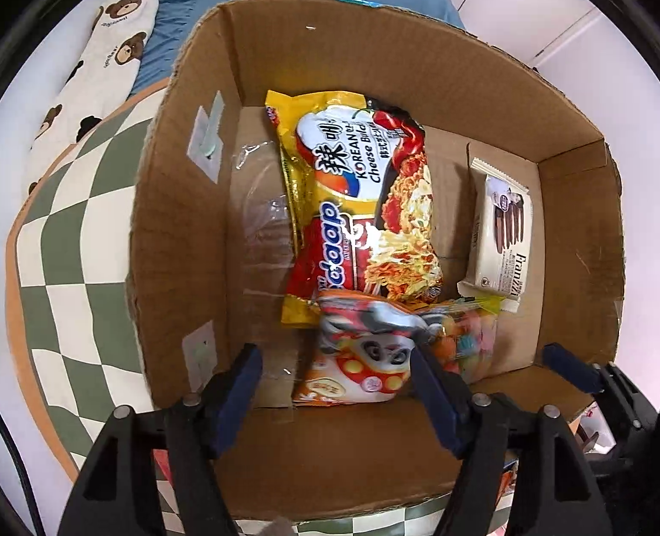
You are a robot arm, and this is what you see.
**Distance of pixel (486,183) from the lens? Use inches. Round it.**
Maybe 7 in.

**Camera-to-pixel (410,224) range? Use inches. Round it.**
Pixel (410,224) sits about 6 in away.

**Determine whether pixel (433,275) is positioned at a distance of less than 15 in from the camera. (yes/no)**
Yes.

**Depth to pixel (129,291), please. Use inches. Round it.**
3 in, roughly.

